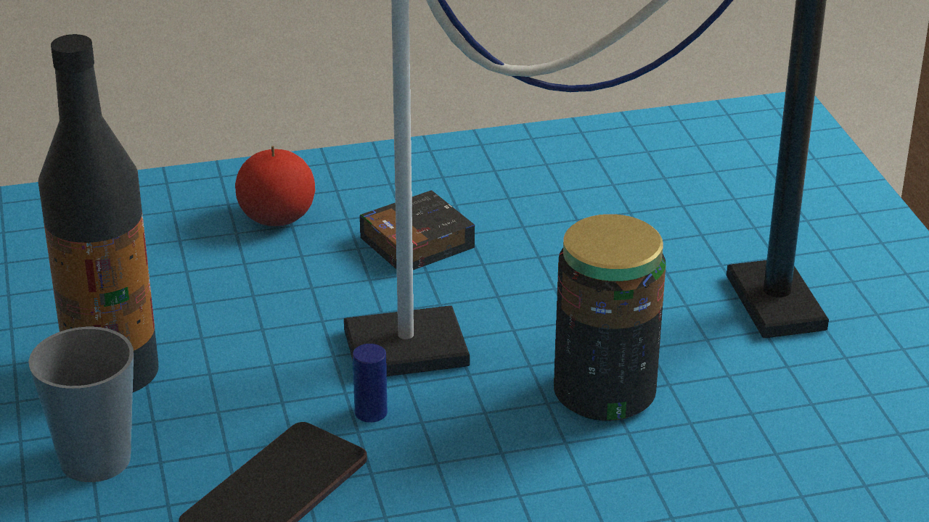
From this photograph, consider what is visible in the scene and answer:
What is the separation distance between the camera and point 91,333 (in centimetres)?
142.9

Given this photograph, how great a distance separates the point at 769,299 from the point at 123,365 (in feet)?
1.821

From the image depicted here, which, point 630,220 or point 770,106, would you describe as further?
point 770,106

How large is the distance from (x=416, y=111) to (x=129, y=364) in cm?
248.7

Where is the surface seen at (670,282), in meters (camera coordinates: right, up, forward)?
(0.182, -0.019, 1.659)

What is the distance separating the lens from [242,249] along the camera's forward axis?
1.700 m

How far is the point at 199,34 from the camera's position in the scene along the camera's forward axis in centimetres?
412.9

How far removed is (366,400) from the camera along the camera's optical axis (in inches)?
58.25

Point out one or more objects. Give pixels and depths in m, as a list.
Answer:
- box [430, 230]: 1.679 m
- bottle [95, 215]: 1.423 m

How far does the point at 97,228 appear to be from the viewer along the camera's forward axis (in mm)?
1429

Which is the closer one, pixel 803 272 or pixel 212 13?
pixel 803 272

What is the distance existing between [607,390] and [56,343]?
426mm

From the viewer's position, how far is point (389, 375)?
154.0 cm

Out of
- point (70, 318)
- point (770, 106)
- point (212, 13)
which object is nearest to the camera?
point (70, 318)

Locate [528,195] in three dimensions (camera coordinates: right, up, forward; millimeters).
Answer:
(60, 62, 1780)

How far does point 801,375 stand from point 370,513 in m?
0.389

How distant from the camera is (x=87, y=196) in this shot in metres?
1.414

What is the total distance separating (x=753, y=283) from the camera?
1632mm
